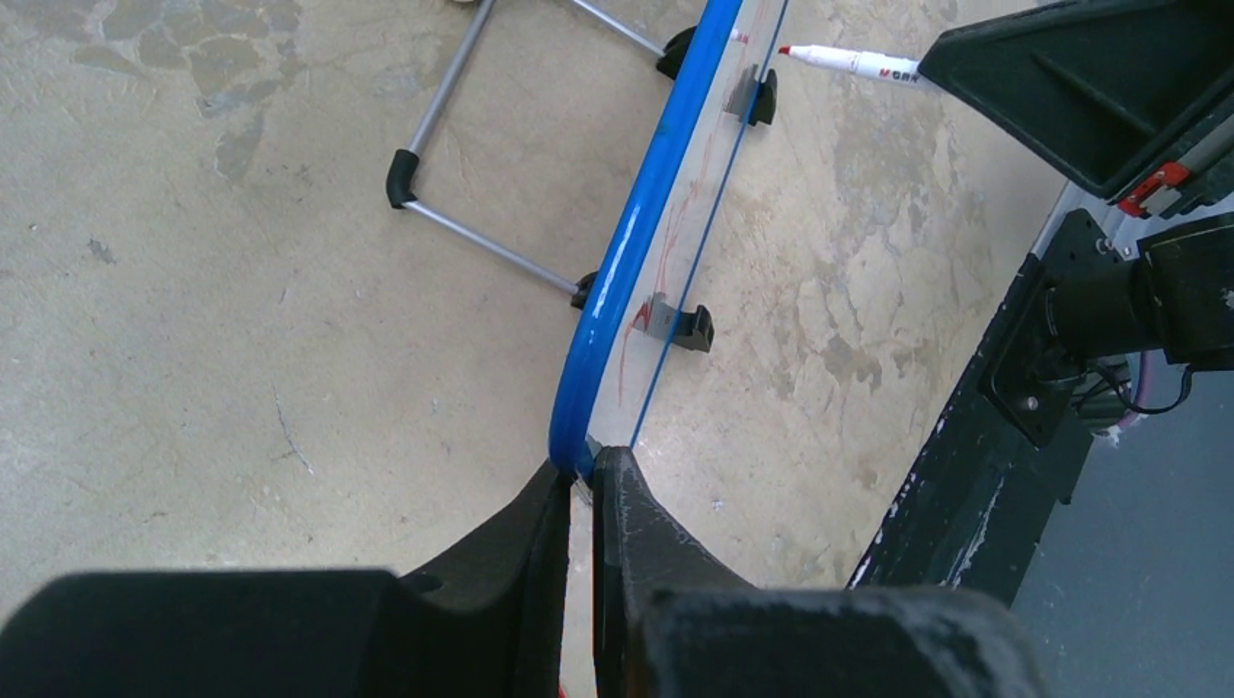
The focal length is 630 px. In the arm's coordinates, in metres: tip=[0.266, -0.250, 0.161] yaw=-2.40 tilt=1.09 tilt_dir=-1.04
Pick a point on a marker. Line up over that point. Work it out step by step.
Marker: at (888, 69)
Where the gripper would land: (483, 471)
Gap right in the image: about 0.128 m
Gap up in the image: about 0.154 m
Image right, in the arm's axes = (cos(yaw), sin(yaw)) = (cos(-2.40), sin(-2.40)) = (-0.737, -0.675)
Image up, in the arm's axes = (-sin(yaw), cos(yaw)) = (0.675, -0.737)
Move = gap right * image right + gap up * image up = 0.128 * (-0.737, -0.675) + 0.154 * (0.675, -0.737) = (0.010, -0.200) m
Goal = tip + move = (0.266, -0.250) + (0.010, -0.200) = (0.276, -0.450) m
Length of the move = sqrt(0.010^2 + (-0.200)^2) = 0.200 m
Lined up before moving (within 0.02 m)? 0.200 >= 0.02, so no
